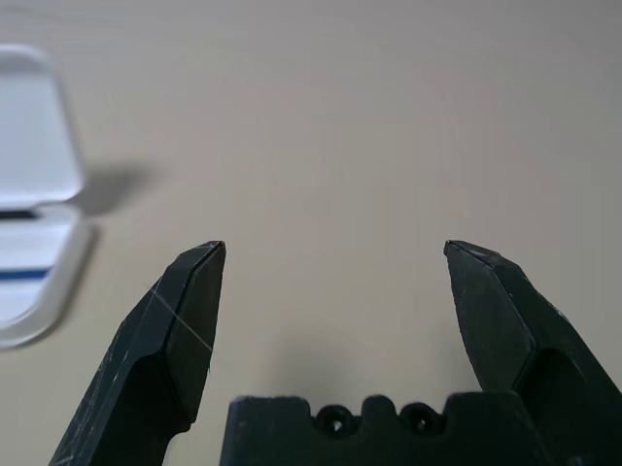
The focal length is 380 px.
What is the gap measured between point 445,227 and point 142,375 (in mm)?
206

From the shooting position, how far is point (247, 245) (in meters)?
0.228

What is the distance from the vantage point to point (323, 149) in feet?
0.974

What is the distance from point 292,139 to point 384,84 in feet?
0.435

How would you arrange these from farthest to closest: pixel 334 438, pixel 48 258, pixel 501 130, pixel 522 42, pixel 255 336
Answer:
1. pixel 522 42
2. pixel 501 130
3. pixel 48 258
4. pixel 255 336
5. pixel 334 438

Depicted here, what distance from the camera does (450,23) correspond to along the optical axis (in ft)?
1.654

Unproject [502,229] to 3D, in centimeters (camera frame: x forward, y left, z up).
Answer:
(23.8, -12.4, 0.2)

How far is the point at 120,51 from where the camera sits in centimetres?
42.8

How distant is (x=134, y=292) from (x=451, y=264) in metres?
0.164

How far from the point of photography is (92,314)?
19.6cm

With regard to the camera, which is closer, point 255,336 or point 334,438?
point 334,438

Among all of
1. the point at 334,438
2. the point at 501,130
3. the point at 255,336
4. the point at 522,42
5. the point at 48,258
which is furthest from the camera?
the point at 522,42

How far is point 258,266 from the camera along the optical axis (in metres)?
0.217

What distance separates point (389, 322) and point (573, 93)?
0.333 metres

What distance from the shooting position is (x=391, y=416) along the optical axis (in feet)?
0.196

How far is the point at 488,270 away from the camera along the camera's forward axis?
0.096 m

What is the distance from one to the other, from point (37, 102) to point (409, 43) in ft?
1.291

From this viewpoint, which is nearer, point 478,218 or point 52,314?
point 52,314

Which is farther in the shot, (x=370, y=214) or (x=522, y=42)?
(x=522, y=42)

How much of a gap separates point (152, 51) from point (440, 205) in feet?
1.194

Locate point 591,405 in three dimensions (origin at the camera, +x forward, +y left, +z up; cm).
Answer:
(6.7, -5.0, -3.0)

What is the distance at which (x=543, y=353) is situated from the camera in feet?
0.246

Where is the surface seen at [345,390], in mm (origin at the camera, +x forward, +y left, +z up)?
(169, -18, -70)
